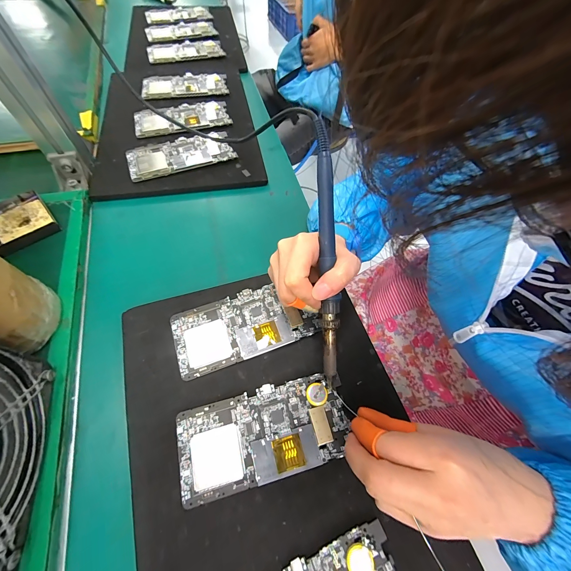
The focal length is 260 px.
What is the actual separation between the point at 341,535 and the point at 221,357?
175 millimetres

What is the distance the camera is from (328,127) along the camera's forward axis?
796 mm

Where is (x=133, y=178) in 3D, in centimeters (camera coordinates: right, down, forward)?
(-21.6, -15.2, 37.4)

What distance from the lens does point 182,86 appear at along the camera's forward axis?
486mm

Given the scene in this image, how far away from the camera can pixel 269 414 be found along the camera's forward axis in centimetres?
24.4

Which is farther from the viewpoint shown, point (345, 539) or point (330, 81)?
point (330, 81)

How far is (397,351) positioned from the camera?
1.302 ft

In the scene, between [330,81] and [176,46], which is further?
[330,81]

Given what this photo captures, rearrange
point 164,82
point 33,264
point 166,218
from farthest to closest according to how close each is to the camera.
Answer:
point 164,82
point 166,218
point 33,264

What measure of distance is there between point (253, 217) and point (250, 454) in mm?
300

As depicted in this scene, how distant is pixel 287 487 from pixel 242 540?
4.8 cm

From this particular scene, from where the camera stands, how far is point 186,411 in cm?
24.2

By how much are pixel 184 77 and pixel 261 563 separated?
0.69 meters

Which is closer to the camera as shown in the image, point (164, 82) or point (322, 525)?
point (322, 525)

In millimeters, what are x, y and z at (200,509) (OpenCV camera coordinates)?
(-68, 177, 209)

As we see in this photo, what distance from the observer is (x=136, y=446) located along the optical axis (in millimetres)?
232

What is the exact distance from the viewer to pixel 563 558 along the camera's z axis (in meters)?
0.16

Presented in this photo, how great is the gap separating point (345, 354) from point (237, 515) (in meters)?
0.17

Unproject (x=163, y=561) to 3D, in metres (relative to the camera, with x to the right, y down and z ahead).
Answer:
(-0.090, 0.205, 0.196)

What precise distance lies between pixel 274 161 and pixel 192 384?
0.34 meters

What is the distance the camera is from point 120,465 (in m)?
0.23

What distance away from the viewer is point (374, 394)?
0.26m

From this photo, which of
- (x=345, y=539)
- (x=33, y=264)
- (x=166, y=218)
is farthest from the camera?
(x=166, y=218)
